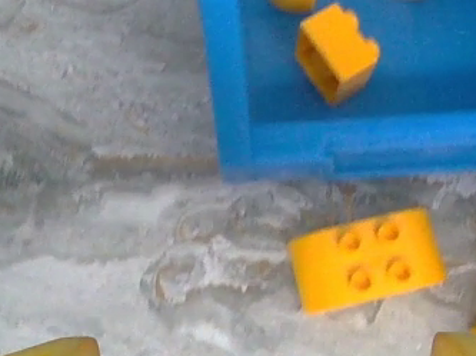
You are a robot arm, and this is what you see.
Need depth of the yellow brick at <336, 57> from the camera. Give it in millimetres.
232
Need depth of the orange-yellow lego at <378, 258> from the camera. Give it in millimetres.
226
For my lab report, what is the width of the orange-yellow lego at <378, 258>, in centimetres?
3.1
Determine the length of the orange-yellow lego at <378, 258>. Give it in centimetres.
6.0
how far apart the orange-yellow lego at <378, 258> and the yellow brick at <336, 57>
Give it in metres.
0.083
